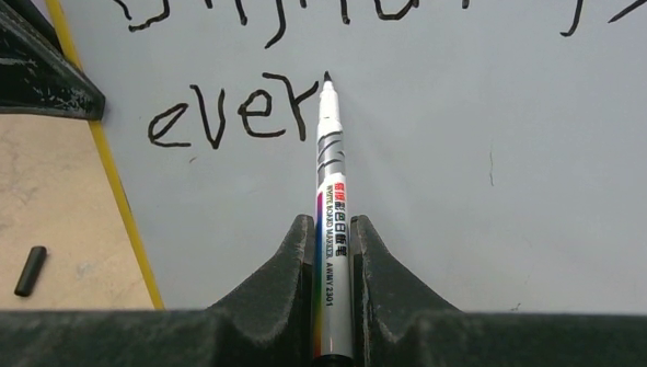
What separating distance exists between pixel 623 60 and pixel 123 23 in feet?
0.695

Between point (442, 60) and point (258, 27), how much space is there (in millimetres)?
79

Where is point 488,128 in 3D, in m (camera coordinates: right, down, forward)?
(0.074, -0.025, 0.210)

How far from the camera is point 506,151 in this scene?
0.214 meters

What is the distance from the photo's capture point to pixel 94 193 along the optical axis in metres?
0.449

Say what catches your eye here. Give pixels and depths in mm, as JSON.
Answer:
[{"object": "marker", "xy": [327, 147], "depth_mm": 168}, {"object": "whiteboard", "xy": [545, 180], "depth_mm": 218}]

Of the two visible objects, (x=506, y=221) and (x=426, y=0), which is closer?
(x=426, y=0)

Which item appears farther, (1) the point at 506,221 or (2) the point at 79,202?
(2) the point at 79,202

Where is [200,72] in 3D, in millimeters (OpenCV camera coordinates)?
(-55, -50, 215)

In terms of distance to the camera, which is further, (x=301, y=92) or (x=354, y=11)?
(x=301, y=92)

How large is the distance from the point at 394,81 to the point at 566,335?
0.176 meters

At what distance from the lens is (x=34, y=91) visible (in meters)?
0.210

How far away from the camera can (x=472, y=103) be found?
205 mm

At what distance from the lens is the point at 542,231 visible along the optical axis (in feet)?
0.760

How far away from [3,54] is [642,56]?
10.33 inches

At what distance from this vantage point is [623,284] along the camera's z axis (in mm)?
240

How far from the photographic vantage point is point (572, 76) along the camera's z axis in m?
0.193

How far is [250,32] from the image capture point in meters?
0.203
